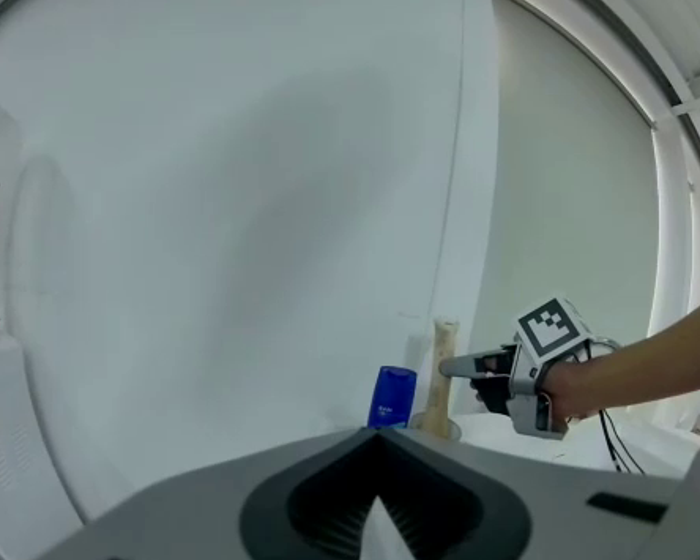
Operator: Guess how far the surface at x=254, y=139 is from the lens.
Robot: Around 36.5 cm.
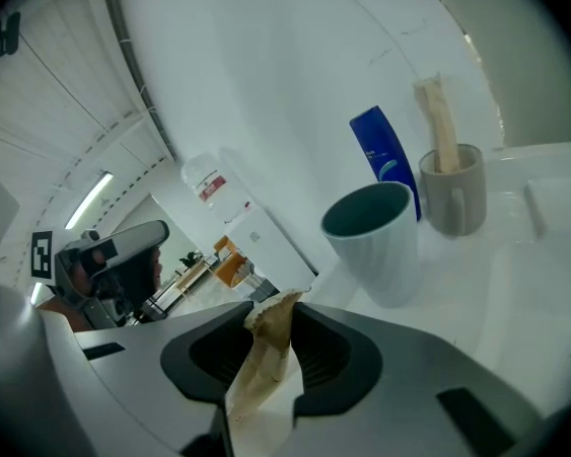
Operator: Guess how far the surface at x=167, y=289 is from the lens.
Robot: Around 280.6 cm.
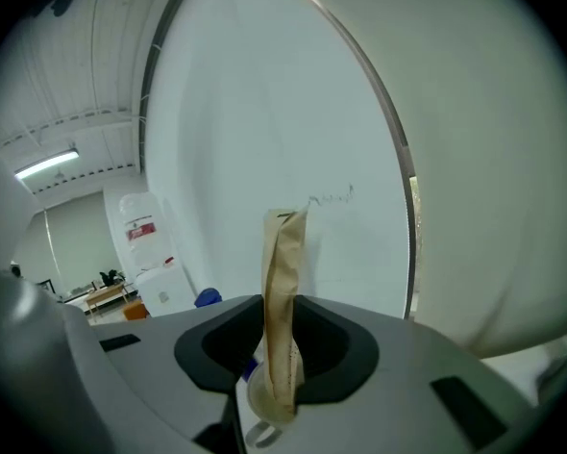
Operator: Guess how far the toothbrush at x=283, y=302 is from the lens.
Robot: Around 10.1 cm.
